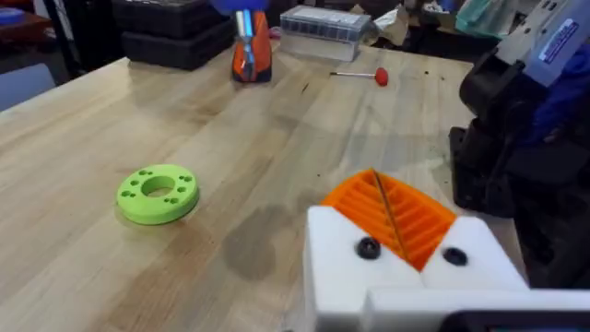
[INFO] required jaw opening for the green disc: 8.8 centimeters
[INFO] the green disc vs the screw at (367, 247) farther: The green disc
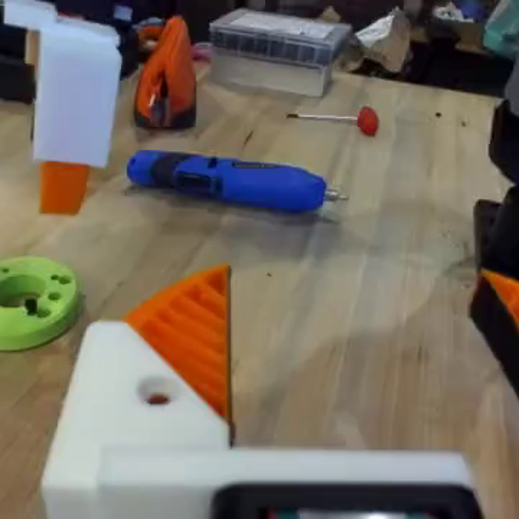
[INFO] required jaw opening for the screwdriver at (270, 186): 4.2 centimeters
